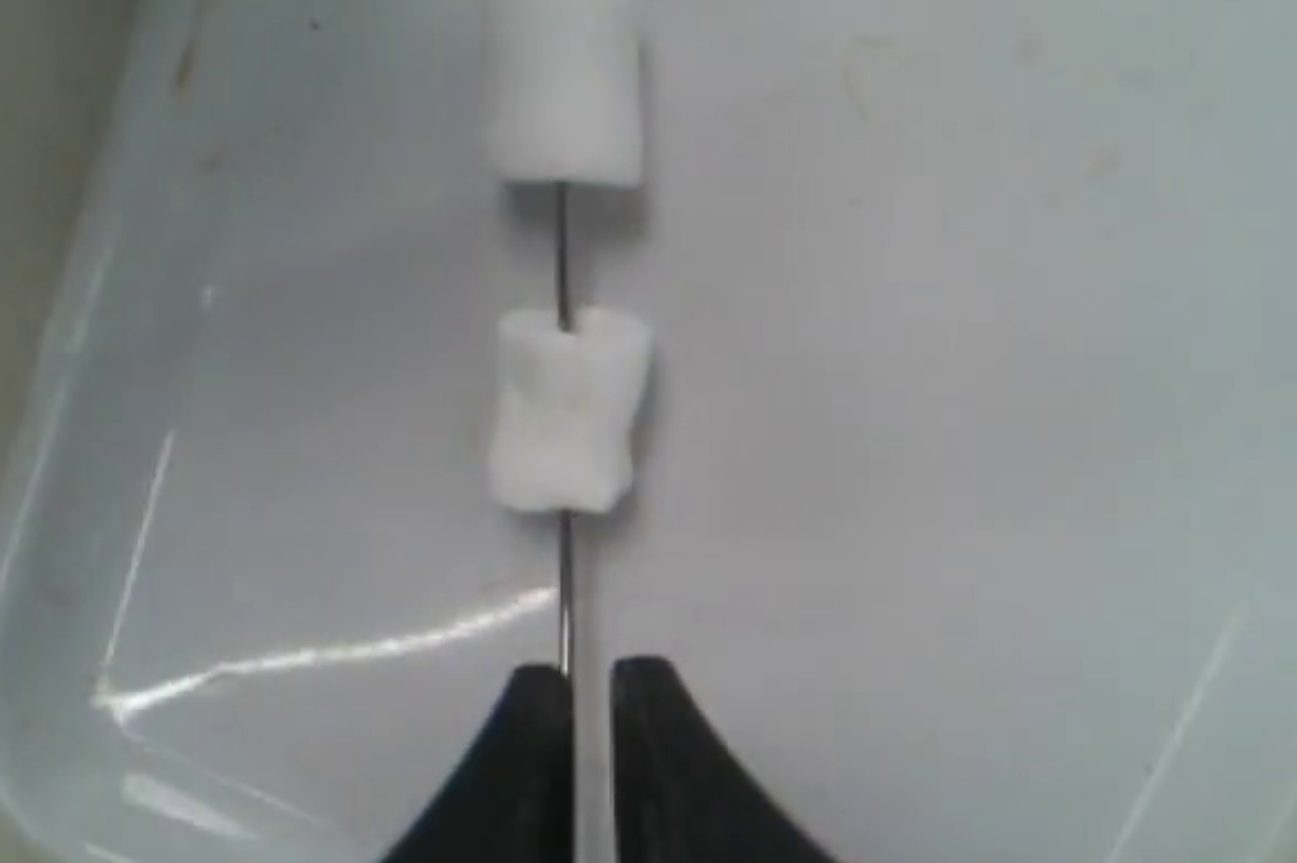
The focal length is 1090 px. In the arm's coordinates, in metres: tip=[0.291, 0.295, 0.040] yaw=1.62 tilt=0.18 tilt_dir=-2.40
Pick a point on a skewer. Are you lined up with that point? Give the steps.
Skewer: pixel (566, 597)
Going straight down, the gripper lands at: (624, 599)
Offset right in the picture ~ -0.008 m
Offset up in the picture ~ 0.000 m
Picture right, in the arm's axes = (cos(yaw), sin(yaw)) = (cos(1.62), sin(1.62)) = (-0.049, 0.999)
Picture up, in the arm's axes = (-sin(yaw), cos(yaw)) = (-0.999, -0.049)
Move = offset right * picture right + offset up * picture up = -0.008 * (-0.049, 0.999) + 0.000 * (-0.999, -0.049) = (0.000, -0.008) m
Target = tip + move = (0.291, 0.295) + (0.000, -0.008) = (0.291, 0.287) m
Length of the move = sqrt(0.000**2 + (-0.008)**2) = 0.008 m
Lined up (within 0.02 m)? 0.008 < 0.02, so yes
